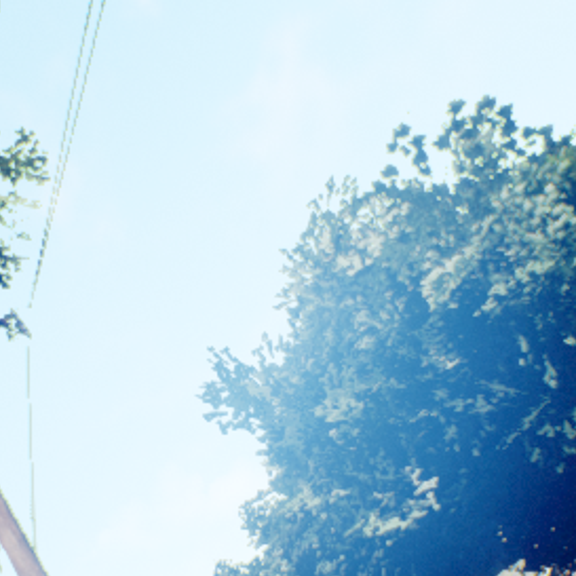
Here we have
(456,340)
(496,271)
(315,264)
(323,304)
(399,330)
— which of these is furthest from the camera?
(315,264)

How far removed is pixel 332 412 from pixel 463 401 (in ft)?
8.87

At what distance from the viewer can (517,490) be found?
1723 centimetres

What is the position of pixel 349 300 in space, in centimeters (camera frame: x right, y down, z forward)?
(134, 42, 1564)

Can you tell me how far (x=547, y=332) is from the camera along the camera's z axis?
13027 millimetres

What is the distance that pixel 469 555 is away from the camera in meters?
55.1

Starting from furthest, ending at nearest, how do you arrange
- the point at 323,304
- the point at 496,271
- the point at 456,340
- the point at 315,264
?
the point at 315,264, the point at 323,304, the point at 456,340, the point at 496,271

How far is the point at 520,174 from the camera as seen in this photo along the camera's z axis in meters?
15.4

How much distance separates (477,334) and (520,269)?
7.78 feet

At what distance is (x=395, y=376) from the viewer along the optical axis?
15237mm

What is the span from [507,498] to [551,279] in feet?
19.2

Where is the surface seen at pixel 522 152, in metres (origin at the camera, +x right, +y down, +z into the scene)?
(5.00, -2.72, 15.87)

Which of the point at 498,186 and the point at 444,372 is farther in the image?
the point at 498,186

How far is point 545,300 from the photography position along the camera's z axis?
13.4m

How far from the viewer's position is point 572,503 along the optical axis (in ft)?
55.3

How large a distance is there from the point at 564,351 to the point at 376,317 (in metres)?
3.89

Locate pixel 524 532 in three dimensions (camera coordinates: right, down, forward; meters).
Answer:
(6.77, 7.14, 19.10)

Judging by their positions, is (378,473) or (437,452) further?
(437,452)

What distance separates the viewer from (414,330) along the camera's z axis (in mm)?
15451

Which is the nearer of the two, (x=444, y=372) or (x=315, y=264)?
(x=444, y=372)

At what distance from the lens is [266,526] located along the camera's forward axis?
15.3m

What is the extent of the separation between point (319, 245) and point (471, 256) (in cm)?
360

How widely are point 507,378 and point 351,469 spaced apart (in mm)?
3634
